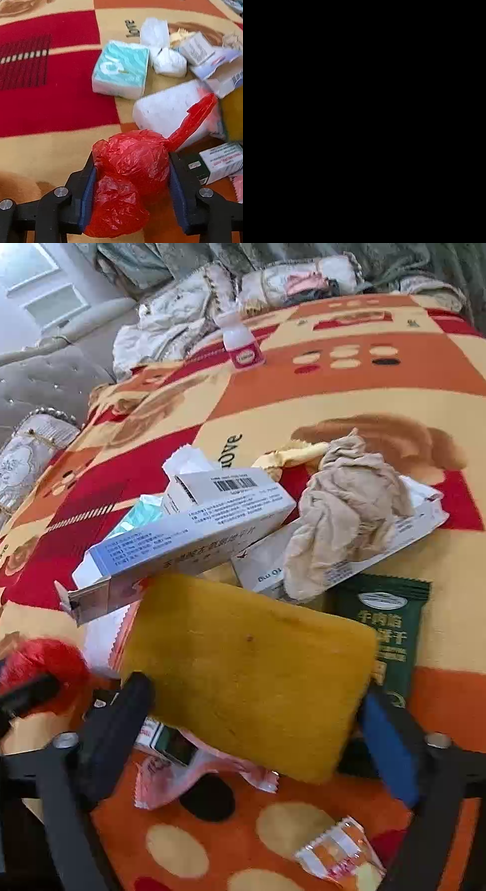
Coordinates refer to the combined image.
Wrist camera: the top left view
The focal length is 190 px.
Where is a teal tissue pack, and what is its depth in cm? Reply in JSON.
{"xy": [120, 68], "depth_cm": 21.5}
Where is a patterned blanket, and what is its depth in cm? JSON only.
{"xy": [13, 65], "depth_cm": 23.6}
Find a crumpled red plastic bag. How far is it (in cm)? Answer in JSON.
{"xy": [133, 166], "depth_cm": 10.3}
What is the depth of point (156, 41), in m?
0.254
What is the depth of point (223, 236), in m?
0.050
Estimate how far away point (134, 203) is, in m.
0.097
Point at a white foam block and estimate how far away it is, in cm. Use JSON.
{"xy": [166, 111], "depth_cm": 18.6}
